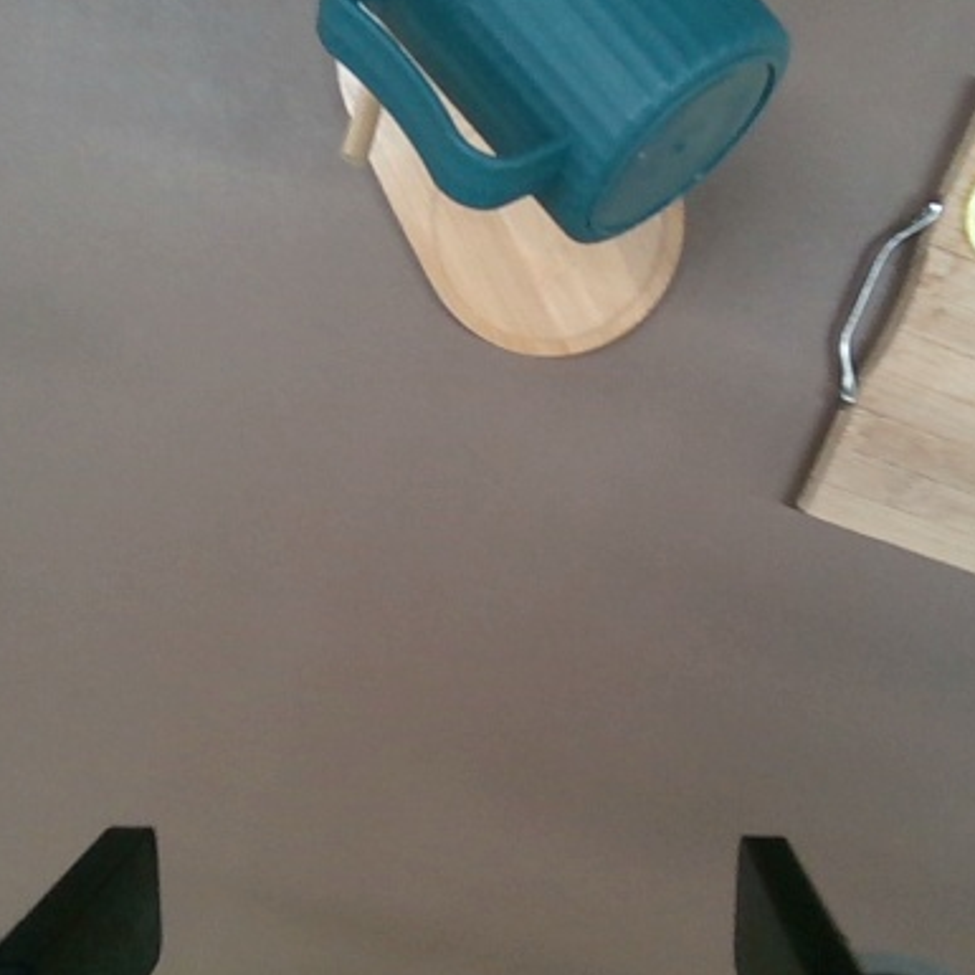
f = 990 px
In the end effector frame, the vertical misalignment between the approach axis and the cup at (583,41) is 17.0 cm up.
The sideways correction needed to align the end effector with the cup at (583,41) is 2.7 cm to the right.
